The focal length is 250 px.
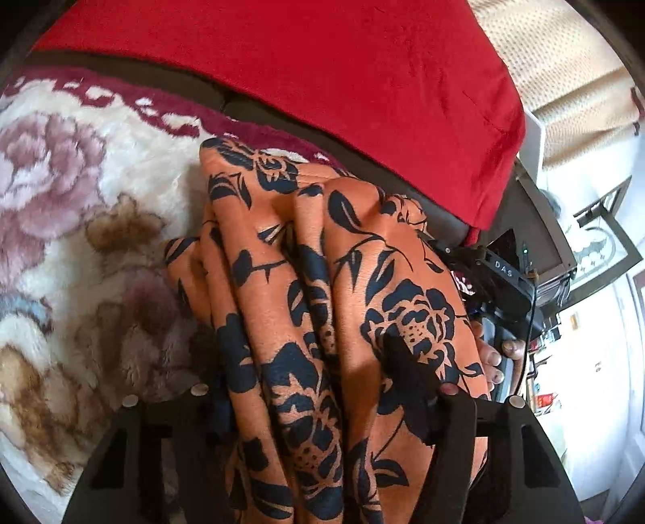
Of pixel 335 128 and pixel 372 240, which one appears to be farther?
pixel 335 128

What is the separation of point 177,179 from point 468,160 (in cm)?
55.2

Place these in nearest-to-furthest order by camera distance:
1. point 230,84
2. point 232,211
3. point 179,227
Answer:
1. point 232,211
2. point 179,227
3. point 230,84

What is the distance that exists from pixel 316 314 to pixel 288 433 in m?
0.050

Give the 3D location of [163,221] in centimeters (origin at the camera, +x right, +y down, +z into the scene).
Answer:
(-9.9, -3.4, 12.8)

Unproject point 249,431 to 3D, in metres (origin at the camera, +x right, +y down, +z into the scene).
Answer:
(-0.026, 0.057, 0.075)

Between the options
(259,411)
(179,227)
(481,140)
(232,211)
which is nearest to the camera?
(259,411)

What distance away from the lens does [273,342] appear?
0.277ft

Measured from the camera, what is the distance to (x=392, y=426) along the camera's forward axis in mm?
89

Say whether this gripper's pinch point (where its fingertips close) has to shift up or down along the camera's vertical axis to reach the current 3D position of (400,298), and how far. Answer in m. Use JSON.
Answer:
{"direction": "up", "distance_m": 0.025}

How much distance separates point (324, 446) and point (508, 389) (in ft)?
0.694

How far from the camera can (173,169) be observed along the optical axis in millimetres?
143

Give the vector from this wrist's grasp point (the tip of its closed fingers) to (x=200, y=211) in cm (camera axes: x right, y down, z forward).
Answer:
(-8.2, -7.9, 1.8)

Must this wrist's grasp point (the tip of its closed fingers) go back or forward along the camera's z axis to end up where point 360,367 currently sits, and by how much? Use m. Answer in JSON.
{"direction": "back", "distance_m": 0.033}

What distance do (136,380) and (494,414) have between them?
15.7 cm

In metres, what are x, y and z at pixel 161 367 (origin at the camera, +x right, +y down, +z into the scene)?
(-0.080, 0.046, 0.098)

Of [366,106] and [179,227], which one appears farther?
[366,106]

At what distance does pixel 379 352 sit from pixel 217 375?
0.068 m

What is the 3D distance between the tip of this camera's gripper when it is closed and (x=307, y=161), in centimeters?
19.4

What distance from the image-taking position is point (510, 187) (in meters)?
0.778

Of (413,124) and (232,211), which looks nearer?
(232,211)

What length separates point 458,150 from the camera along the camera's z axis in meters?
0.409

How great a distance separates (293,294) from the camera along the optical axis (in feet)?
0.323

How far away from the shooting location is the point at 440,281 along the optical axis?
0.417 ft

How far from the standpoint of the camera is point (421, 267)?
0.406 ft

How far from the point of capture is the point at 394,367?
0.094m

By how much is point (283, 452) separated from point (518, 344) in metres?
0.235
